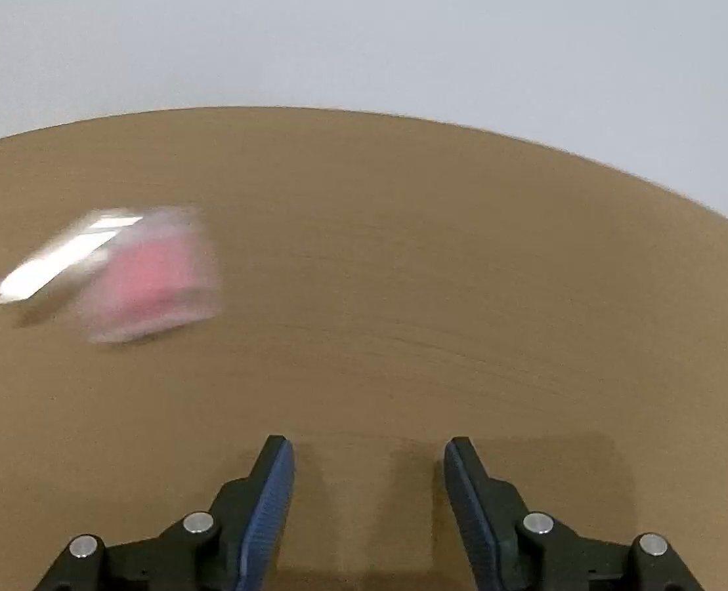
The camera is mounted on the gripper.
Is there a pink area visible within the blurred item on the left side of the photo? Yes, there is.
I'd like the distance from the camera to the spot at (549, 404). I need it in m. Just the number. 0.14
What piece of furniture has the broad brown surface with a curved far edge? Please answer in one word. Table
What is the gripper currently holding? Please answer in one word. Nothing
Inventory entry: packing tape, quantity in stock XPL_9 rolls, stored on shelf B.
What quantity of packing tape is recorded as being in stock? The recorded quantity of packing tape in stock is XPL_9 rolls.
